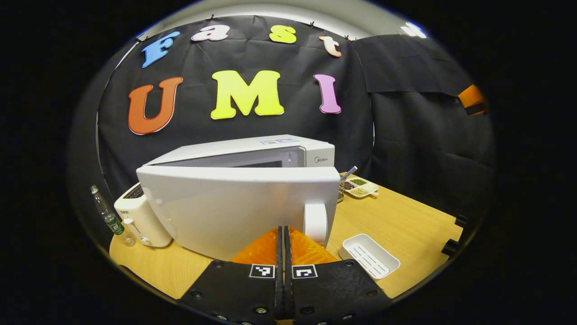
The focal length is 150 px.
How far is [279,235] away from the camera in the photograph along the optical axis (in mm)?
115

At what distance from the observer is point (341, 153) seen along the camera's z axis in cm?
82.4

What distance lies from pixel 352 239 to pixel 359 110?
880 mm

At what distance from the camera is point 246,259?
3.05 inches

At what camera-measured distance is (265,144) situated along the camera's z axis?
0.307 metres

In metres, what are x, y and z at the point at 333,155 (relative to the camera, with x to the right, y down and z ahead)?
(0.097, -0.021, 0.290)

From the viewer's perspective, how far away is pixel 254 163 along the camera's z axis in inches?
10.06

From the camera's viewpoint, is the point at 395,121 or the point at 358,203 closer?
the point at 358,203

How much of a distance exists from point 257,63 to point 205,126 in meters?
0.437

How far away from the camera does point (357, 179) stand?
600mm

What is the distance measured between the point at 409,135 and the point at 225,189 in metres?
1.155

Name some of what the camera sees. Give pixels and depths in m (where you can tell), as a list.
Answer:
- water bottle (108, 217)
- white handle (315, 223): 0.116 m
- white toaster (139, 221)
- wooden table (405, 221)
- white microwave (288, 151): 0.276 m
- empty white tray (369, 255): 0.211 m

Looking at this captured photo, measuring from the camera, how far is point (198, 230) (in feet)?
0.522

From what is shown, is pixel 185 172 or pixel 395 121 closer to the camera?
pixel 185 172

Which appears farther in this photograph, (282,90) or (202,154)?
(282,90)

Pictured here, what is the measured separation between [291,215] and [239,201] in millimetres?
55

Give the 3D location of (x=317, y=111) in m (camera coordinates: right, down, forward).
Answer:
(0.159, -0.321, 0.716)

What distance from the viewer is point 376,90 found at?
729 millimetres
